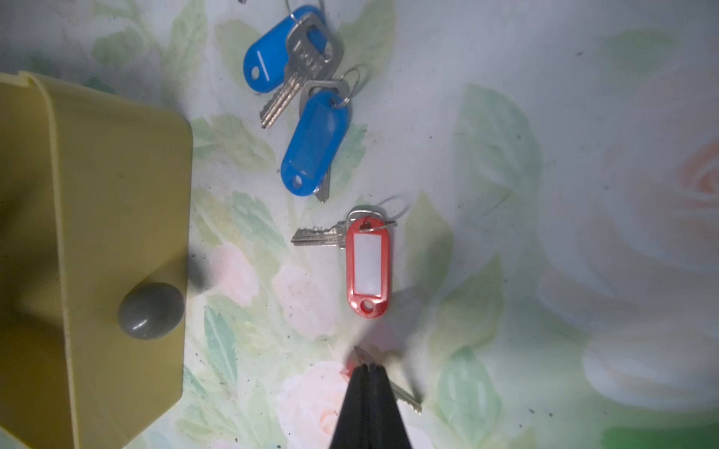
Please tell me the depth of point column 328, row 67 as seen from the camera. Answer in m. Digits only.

0.116

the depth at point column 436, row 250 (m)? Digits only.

0.117

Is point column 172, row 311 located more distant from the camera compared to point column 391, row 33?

Yes

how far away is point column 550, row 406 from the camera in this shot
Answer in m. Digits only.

0.113

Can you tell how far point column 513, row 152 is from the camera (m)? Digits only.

0.101

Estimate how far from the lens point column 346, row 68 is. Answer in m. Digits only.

0.116

